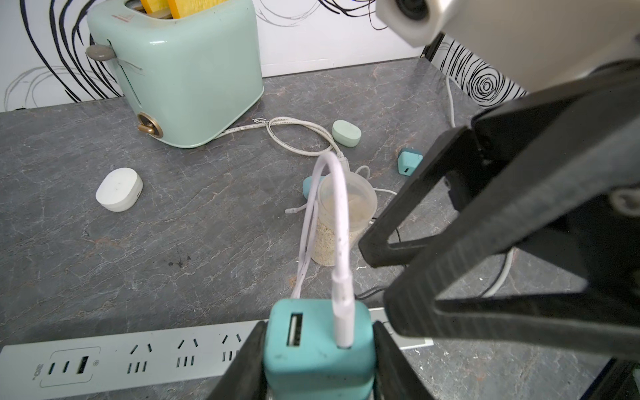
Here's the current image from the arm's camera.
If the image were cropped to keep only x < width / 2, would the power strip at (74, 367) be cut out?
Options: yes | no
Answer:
no
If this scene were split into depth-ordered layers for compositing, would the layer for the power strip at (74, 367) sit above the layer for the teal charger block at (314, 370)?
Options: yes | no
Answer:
no
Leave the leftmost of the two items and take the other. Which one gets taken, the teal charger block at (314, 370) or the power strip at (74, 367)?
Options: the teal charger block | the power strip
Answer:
the teal charger block
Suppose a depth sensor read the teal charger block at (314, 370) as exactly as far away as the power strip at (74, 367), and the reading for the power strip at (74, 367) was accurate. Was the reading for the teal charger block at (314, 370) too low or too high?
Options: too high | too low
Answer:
too high
